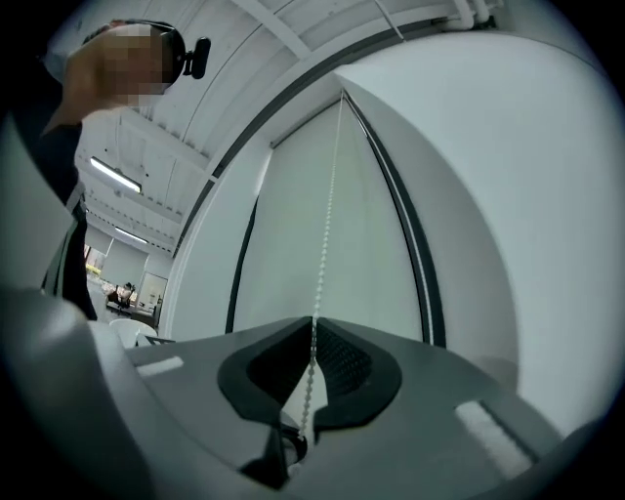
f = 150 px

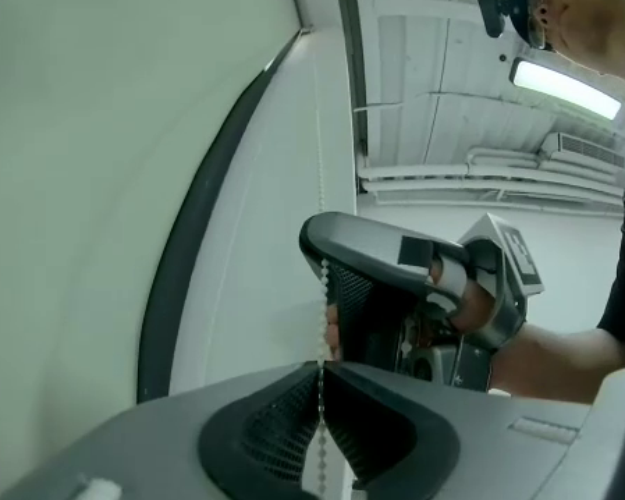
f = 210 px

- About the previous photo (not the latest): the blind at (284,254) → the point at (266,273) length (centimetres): 10.5
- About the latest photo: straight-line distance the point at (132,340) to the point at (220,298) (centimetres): 12.6
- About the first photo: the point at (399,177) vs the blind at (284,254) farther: blind at (284,254)
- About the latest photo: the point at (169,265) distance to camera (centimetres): 25.4
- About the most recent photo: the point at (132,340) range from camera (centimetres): 19.8
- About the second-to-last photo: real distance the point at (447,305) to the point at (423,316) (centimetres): 4.8
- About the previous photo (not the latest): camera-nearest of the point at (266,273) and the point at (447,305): point at (447,305)
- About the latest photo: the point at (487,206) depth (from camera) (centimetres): 175.1
